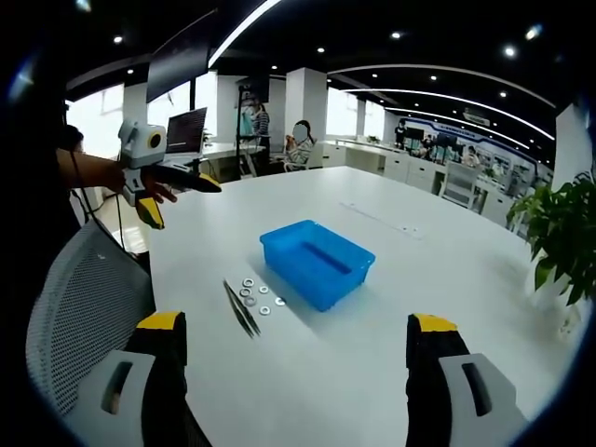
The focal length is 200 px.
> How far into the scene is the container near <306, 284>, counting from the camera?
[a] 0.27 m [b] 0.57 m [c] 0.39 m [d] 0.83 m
[a]
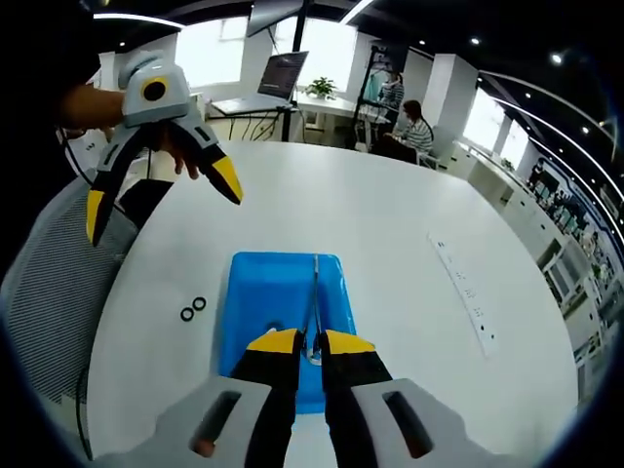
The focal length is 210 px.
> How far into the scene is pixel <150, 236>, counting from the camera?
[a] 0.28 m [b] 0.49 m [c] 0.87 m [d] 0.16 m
[a]
